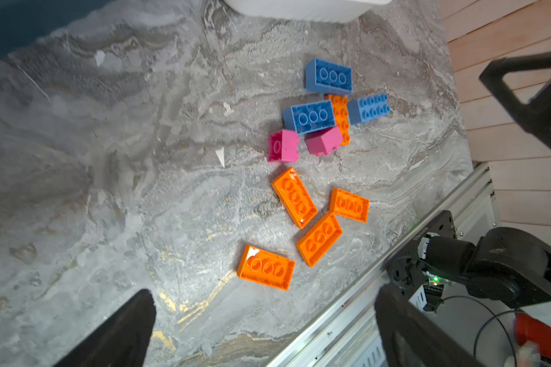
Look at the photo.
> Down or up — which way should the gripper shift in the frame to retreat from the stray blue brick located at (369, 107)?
Down.
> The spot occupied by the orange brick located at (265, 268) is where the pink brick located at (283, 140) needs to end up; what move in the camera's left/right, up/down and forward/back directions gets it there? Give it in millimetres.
Left 19 mm; down 133 mm; forward 13 mm.
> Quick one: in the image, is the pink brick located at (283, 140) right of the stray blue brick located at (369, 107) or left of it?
Left.
